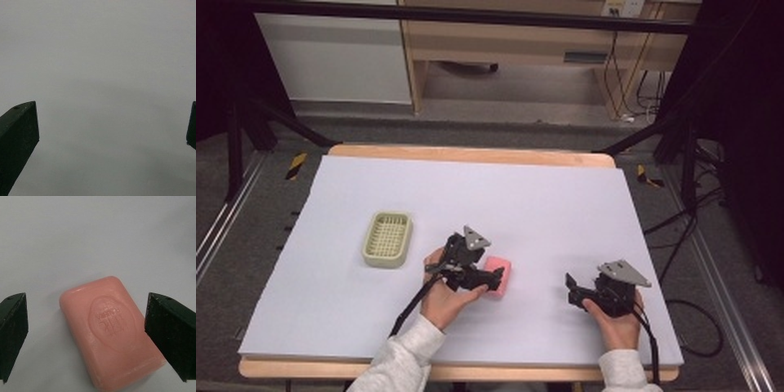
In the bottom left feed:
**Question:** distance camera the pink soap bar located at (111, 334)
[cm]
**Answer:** The camera is 12.3cm from the pink soap bar located at (111, 334).

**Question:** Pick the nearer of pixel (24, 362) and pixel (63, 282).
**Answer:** Pretty sure it's pixel (24, 362).

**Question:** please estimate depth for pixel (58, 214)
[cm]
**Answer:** Close to 21.2cm.

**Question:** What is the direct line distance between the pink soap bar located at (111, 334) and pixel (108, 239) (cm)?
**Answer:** About 12.1cm, straight-line.

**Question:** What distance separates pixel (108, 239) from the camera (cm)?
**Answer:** 20.5cm, roughly.

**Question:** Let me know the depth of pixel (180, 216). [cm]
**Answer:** Estimated at 24.5cm.

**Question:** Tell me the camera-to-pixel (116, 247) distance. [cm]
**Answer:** I'd say 20.1cm.

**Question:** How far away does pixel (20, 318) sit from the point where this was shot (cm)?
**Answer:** Somewhere near 8.1cm.

